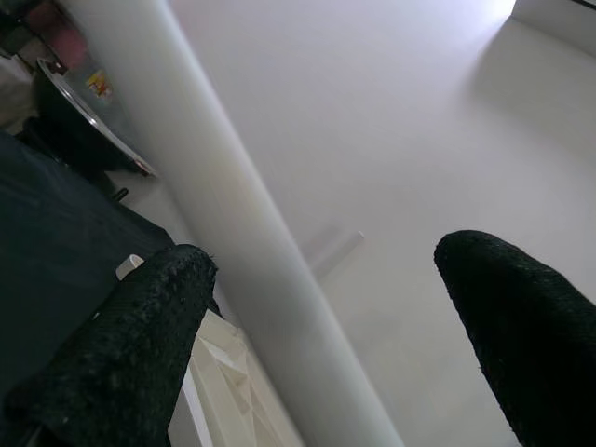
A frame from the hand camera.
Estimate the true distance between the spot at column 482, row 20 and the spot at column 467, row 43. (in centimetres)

approx. 8.8 centimetres

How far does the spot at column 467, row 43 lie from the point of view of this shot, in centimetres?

approx. 102.8 centimetres

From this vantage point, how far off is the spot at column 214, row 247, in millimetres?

approx. 112 millimetres

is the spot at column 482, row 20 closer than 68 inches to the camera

yes

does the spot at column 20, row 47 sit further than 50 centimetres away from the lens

yes

